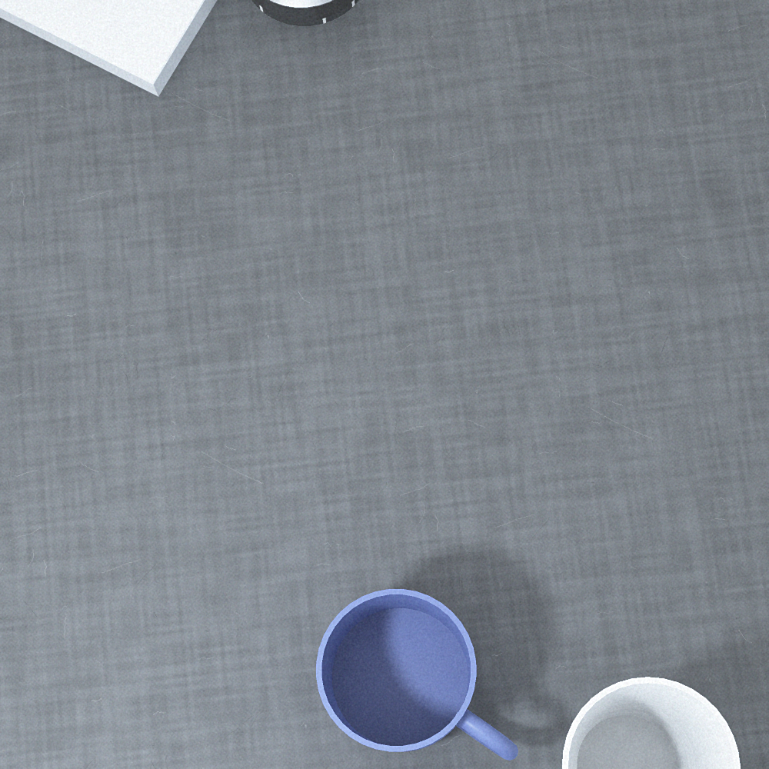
Find the distance between the mug at (401,674) and the camera. Report lengths in cm. Roughly 91.5 cm.
The surface at (368,652) is less than 200 cm from camera, true? Yes.
Say the depth of the surface at (274,5). Report lengths in cm. Roughly 99.4 cm.
Estimate the distance between the camera and the surface at (654,684). Report lengths in cm. Roughly 80.8 cm.
Find the real distance, not the image one, between the mug at (401,674) and the surface at (274,5). Report lengths in cm. Roughly 42.8 cm.
Distance between the surface at (654,684) and the surface at (680,311) please
Report lengths in cm. Roughly 25.9 cm.
Need depth of the surface at (381,639) from the camera. Report lengths in cm. Roughly 92.1 cm.
